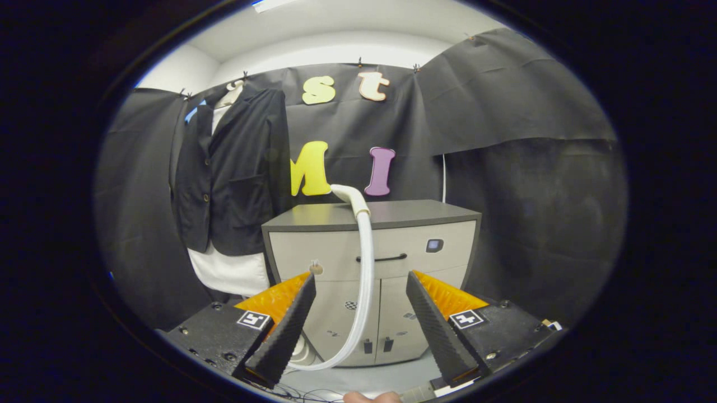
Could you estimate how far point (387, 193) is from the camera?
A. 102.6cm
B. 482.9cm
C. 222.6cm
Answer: A
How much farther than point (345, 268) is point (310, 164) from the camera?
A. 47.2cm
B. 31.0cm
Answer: A
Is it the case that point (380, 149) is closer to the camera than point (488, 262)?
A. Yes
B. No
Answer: B
